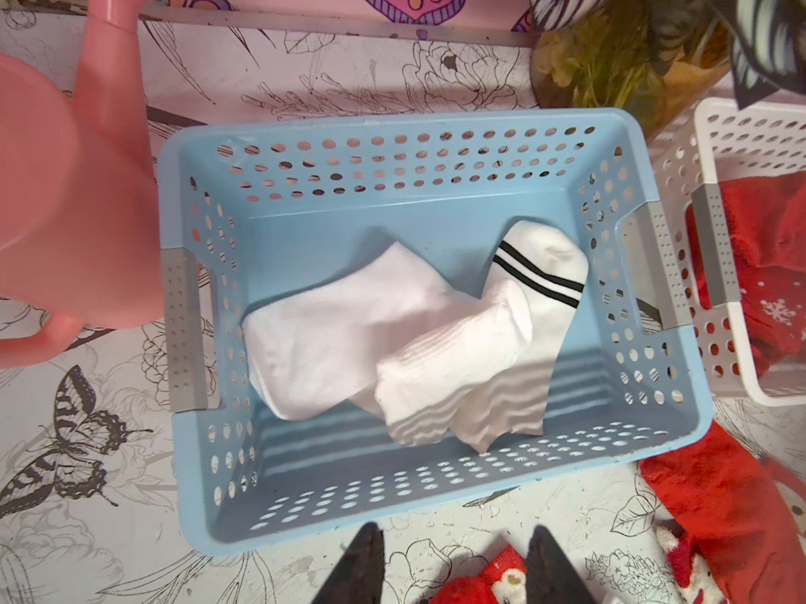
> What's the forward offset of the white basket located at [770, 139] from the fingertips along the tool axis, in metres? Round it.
~0.29 metres
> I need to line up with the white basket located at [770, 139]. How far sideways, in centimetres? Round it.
27 centimetres to the right
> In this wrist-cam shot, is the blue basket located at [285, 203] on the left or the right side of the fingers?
left
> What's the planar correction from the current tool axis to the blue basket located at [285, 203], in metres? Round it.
0.13 metres to the left, 0.04 metres up
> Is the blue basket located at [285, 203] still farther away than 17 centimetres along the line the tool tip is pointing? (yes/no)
yes
